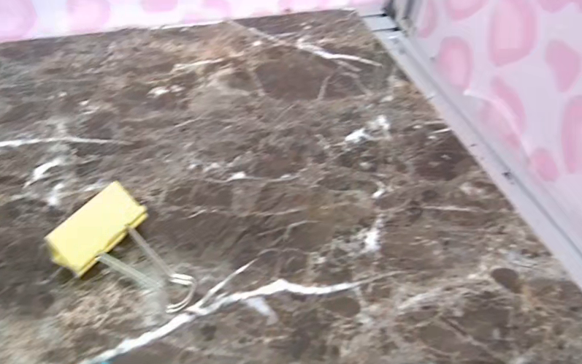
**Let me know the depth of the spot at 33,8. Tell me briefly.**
44.8 centimetres, roughly.

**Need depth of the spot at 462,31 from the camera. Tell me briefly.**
49.0 centimetres from the camera.

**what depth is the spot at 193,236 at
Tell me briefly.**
About 29.2 centimetres.

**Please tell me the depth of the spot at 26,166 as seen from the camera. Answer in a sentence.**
The spot at 26,166 sits about 31.8 centimetres away.

